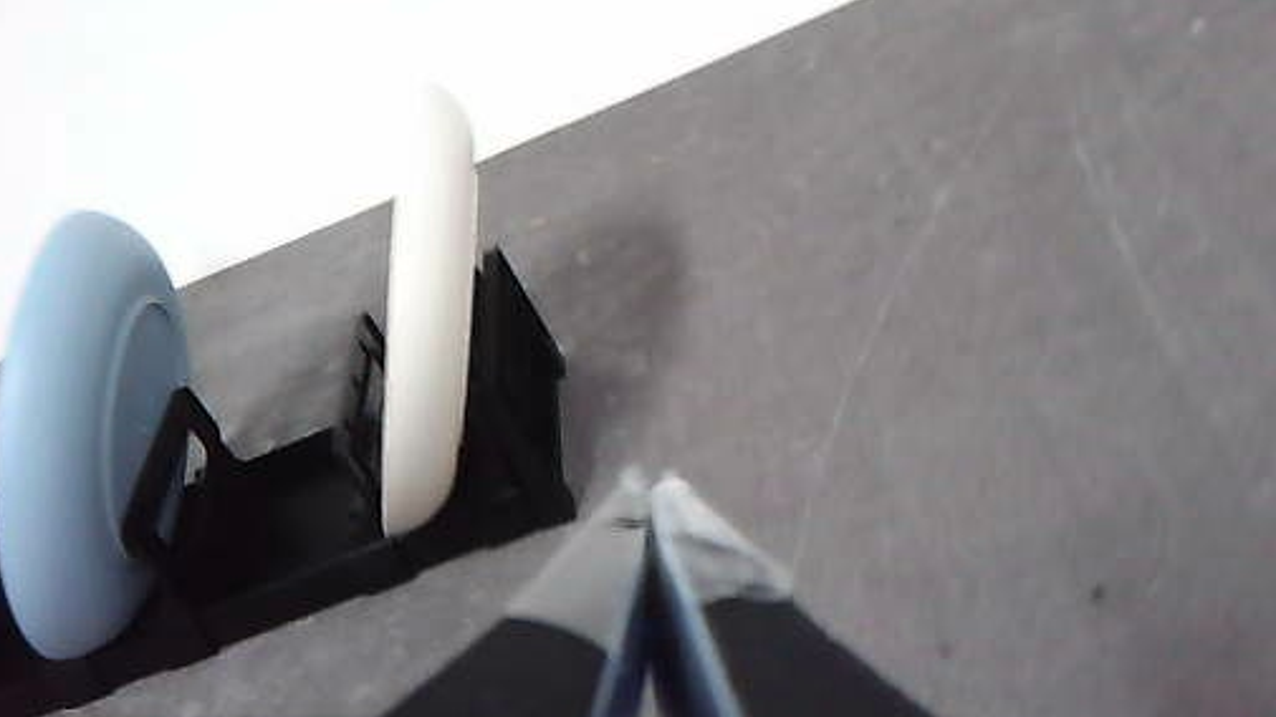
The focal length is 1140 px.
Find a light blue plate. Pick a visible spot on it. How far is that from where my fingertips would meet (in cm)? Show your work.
Where the fingertips would meet: pixel (650, 511), depth ≈ 13.4 cm
Light blue plate: pixel (94, 359), depth ≈ 45.2 cm
Ahead = object depth - fingertip depth = 45.2 - 13.4 = 31.8 cm
Right of the fingertips ≈ -22.0 cm
Down from the fingertips ≈ 0.1 cm
Distance = √(ahead² + right² + down²) = √(31.8² + (-22.0)² + 0.1²) = 38.7 cm
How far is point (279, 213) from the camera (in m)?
0.854
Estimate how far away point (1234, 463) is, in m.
0.388
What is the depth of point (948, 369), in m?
0.477
